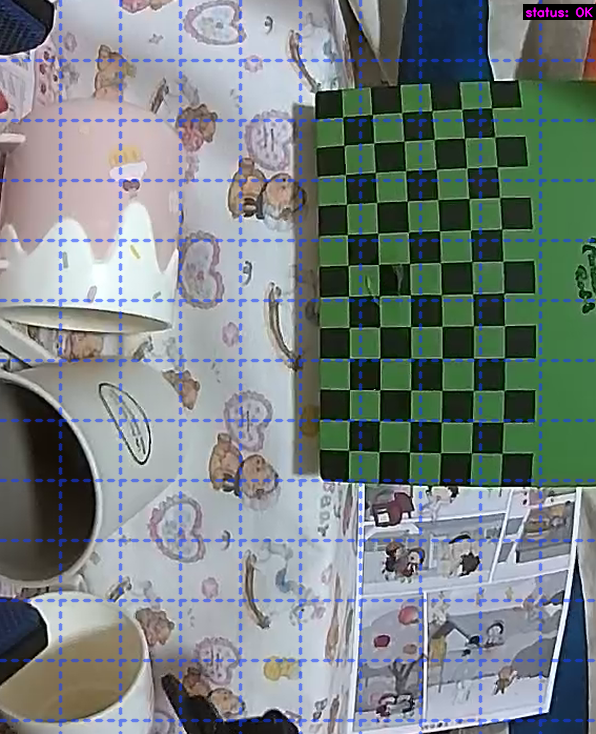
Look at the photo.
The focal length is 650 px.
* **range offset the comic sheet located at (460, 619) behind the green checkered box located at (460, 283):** 14.3 cm.
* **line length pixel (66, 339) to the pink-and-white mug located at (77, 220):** 8.1 cm.
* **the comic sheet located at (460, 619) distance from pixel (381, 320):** 24.2 cm.
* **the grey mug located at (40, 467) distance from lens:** 26.7 cm.
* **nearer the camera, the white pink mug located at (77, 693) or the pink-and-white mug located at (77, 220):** The pink-and-white mug.
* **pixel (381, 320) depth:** 26.6 cm.
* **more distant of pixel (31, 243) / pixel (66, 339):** Pixel (66, 339).
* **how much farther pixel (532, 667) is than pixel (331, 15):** 12.5 cm.
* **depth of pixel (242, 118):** 28.4 cm.
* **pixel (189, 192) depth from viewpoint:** 29.7 cm.
